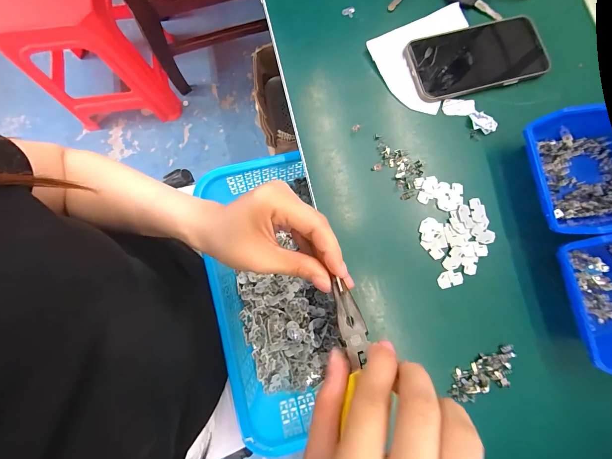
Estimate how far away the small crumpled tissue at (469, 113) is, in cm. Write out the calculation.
Edges: (444, 100), (496, 129)
True size parallel to the image plane ≈ 6.9 cm
Size in the image = √((496 - 444)² + (129 - 100)²) = 60 px
Focal length ≈ 300 px
Distance from the camera = focal length × true size / size in the image = 300 × 6.9 / 60 = 34.5 cm
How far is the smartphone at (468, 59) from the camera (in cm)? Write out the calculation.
Edges: (411, 75), (541, 43)
True size parallel to the image plane ≈ 15.8 cm
Size in the image = √((541 - 411)² + (75 - 43)²) = 134 px
Distance from the camera = focal length × true size / size in the image = 300 × 15.8 / 134 = 35.4 cm
